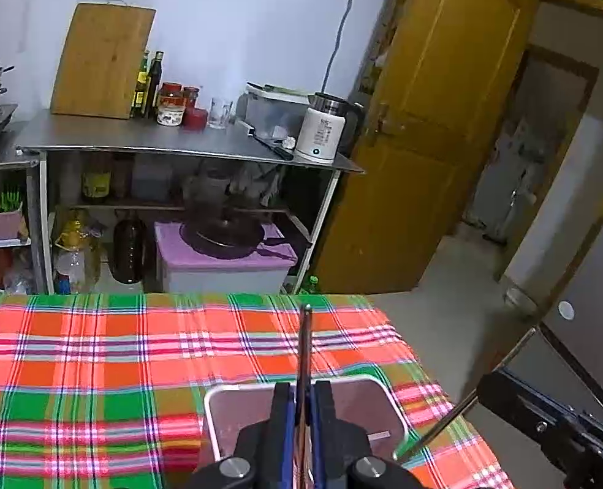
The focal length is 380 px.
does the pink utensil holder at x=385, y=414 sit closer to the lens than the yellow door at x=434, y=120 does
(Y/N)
Y

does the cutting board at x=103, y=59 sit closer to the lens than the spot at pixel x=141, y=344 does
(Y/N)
N

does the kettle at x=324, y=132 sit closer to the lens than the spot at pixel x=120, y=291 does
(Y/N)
Y

